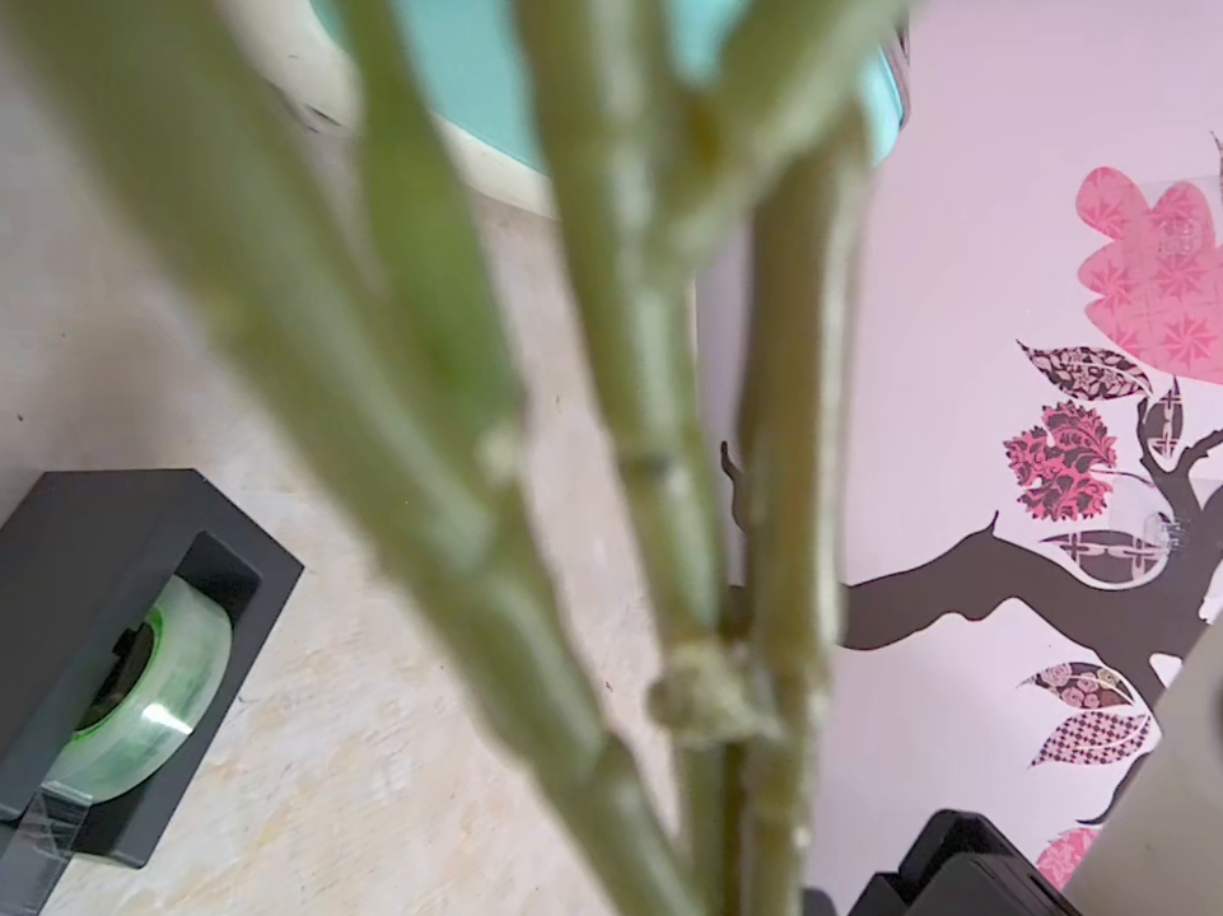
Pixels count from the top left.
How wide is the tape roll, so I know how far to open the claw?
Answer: ~0.8 in
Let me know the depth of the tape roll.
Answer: ~7.5 in
